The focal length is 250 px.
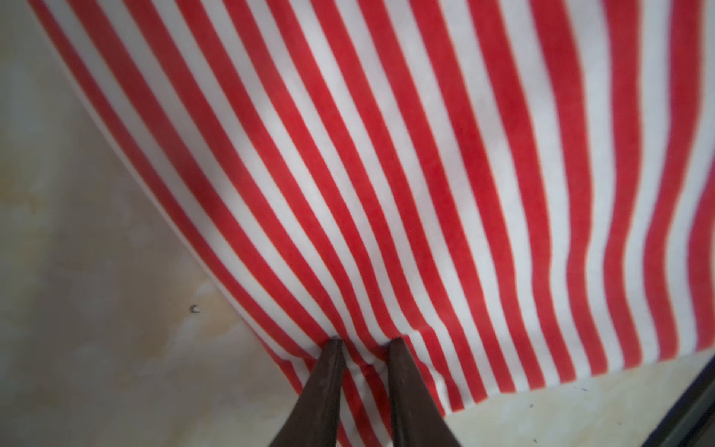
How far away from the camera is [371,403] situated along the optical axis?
100 millimetres

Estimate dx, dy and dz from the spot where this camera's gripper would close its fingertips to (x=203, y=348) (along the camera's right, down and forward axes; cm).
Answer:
(-6.0, -0.3, 0.2)

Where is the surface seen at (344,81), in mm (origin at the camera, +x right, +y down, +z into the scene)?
(-4, -33, 65)

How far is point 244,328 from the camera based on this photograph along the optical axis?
9.6 centimetres

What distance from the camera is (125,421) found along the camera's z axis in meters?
0.10

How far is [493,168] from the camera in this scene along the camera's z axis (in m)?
0.07

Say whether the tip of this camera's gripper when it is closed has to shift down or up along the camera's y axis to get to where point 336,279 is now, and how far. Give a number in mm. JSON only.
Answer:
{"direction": "up", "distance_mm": 30}

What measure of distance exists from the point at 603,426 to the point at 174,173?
0.22m

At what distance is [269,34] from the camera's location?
2.49 inches

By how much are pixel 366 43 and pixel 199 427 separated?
0.15 metres

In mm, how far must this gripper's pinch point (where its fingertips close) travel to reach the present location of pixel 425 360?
27

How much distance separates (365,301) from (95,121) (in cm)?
10.1

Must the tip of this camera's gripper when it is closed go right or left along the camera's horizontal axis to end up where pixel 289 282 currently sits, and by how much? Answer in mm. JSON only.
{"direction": "left", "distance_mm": 24}

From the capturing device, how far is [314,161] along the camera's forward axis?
0.249 ft

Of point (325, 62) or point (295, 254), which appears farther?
point (295, 254)

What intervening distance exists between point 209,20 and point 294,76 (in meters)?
0.02

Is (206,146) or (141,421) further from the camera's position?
(141,421)

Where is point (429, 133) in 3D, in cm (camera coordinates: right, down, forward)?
(1.8, -2.0, 6.7)

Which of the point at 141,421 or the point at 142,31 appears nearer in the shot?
the point at 142,31

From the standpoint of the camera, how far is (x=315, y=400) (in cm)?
6.5

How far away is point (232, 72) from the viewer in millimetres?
67

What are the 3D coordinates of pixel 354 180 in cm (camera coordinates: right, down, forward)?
(-0.2, -1.0, 7.8)

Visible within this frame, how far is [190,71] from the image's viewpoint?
0.07 meters

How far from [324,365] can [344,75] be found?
0.259 feet

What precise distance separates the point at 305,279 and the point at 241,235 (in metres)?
0.03
